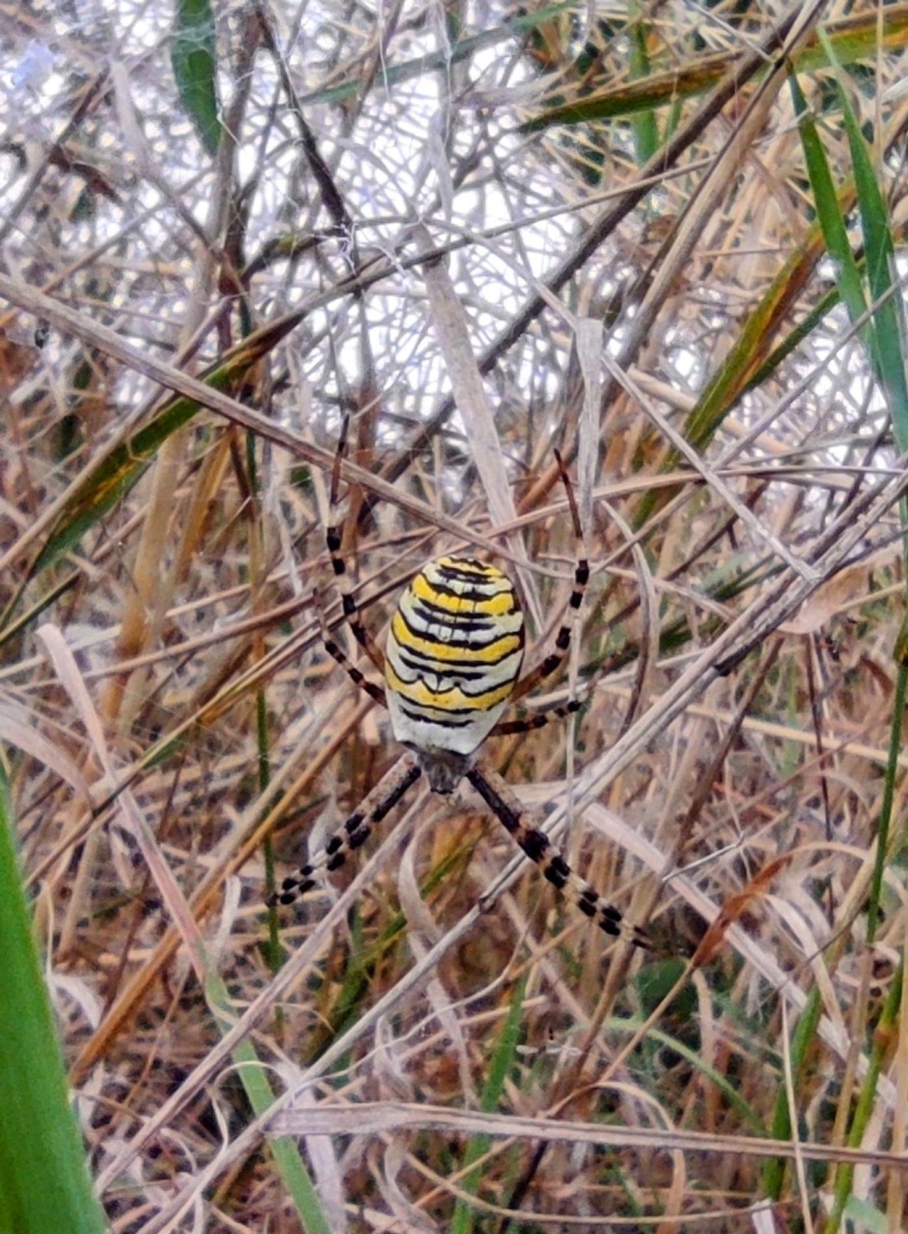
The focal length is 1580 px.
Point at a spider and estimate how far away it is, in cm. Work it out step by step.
Location: (454, 699)
Edges: (343, 426), (606, 933)
Size in the image = sqrt((606 - 343)^2 + (933 - 426)^2) = 571 px
Physical size: about 4.2 cm
Depth = focal length * physical size / size in the image = 1580 * 4.2 / 571 = 11.6 cm
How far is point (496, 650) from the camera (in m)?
0.112
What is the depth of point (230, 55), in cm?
11.7
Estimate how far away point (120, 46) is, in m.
0.125
